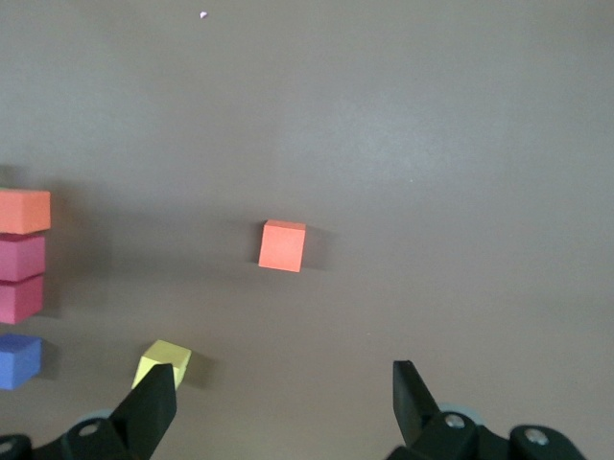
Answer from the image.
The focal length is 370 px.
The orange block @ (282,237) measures 57 millimeters across.
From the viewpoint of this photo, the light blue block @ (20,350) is 584 millimeters away.
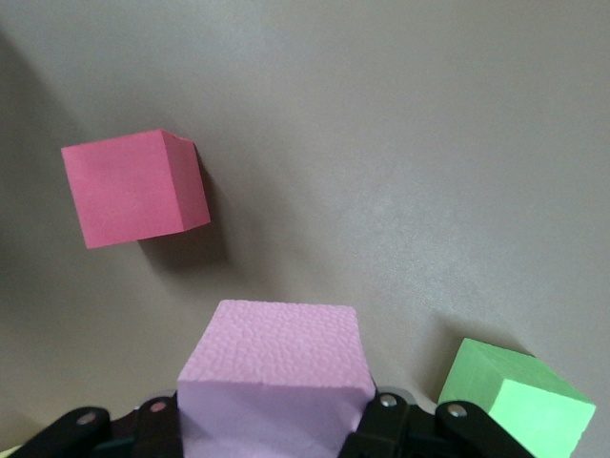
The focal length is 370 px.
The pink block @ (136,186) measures 77 millimeters across.
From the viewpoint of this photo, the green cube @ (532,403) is 224 millimeters away.
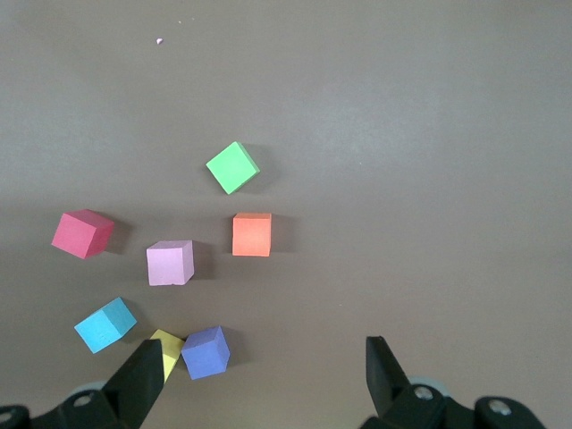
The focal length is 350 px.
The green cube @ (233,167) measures 62 millimeters across.
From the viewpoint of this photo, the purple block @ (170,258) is 567 millimeters away.
